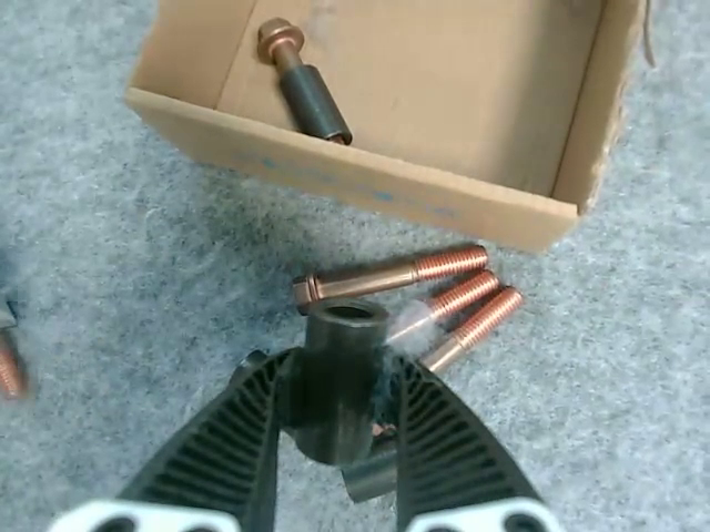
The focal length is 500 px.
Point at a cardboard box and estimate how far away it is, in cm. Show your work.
Pixel: (333, 172)
Endpoints: (152, 125), (614, 125)
Apparent size = 614 - 152 = 462 px
Real size: about 15.3 cm
Depth = focal length * real size / apparent size = 500 * 15.3 / 462 = 16.6 cm
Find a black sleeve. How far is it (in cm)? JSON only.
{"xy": [333, 355], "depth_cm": 11.2}
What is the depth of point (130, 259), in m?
0.21
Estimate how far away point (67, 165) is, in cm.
22.4
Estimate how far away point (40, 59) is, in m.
0.24
